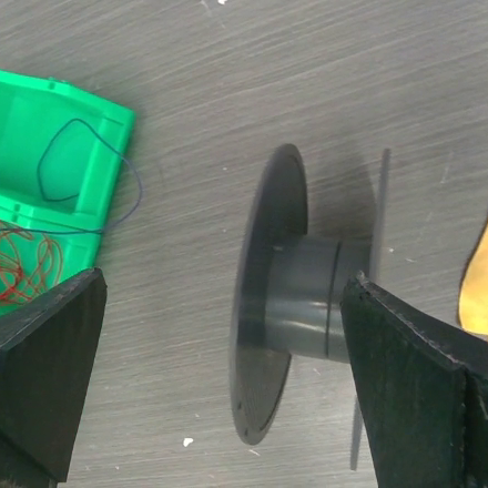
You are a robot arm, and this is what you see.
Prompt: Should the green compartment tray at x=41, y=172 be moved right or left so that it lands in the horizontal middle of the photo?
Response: Right

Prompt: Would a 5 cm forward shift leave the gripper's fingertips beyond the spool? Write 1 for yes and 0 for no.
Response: 0

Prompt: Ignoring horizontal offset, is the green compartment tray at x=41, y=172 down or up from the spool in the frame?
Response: Up

